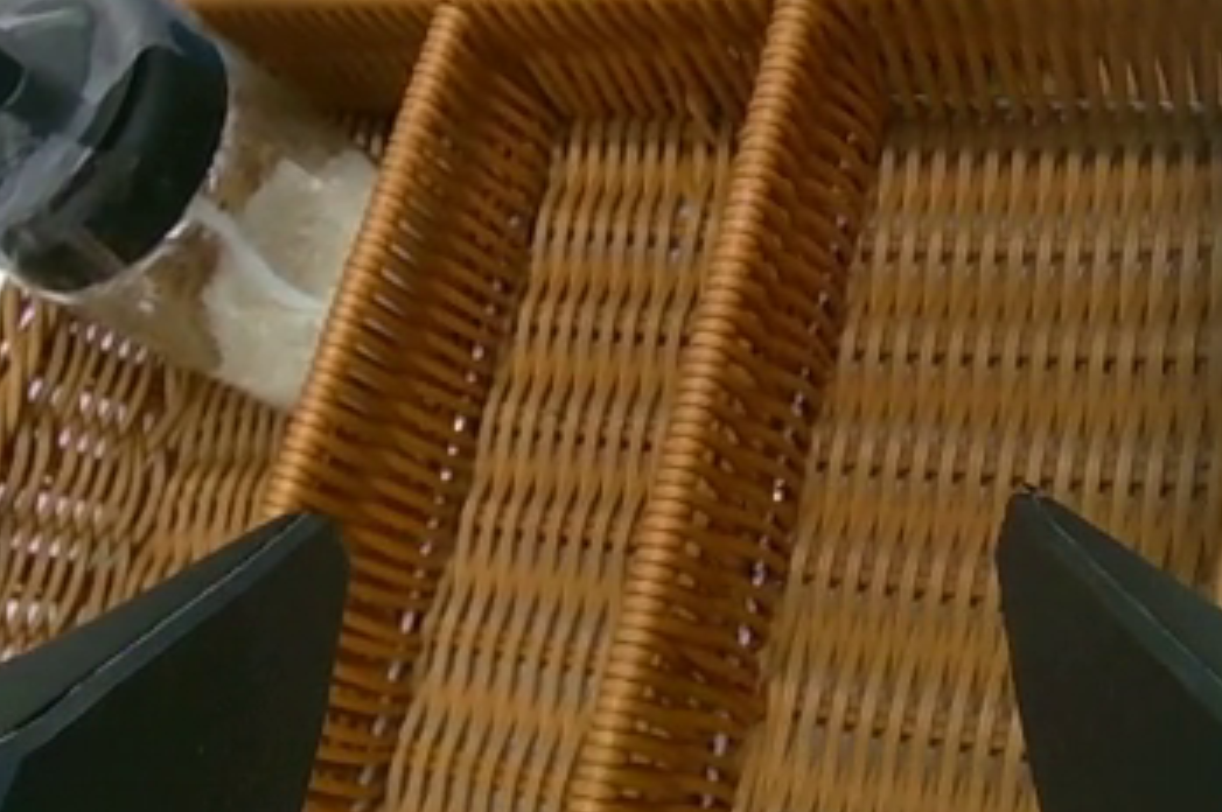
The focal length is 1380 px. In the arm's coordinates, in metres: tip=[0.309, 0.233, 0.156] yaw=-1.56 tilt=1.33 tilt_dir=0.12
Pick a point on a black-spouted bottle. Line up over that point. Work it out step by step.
Black-spouted bottle: at (113, 173)
Spot straight below the gripper: (977, 725)
Offset right in the image ≈ -0.122 m
Offset up in the image ≈ 0.090 m
Image right, in the arm's axes = (cos(yaw), sin(yaw)) = (cos(-1.56), sin(-1.56)) = (0.011, -1.000)
Image up, in the arm's axes = (-sin(yaw), cos(yaw)) = (1.000, 0.011)
Move = offset right · image right + offset up · image up = -0.122 · (0.011, -1.000) + 0.090 · (1.000, 0.011) = (0.089, 0.123) m
New position = tip + move = (0.309, 0.233) + (0.089, 0.123) = (0.398, 0.356) m
Length of the move = √(0.089² + 0.123²) = 0.152 m
Lined up before the move (within 0.02 m)? 0.152 ≥ 0.02, so no
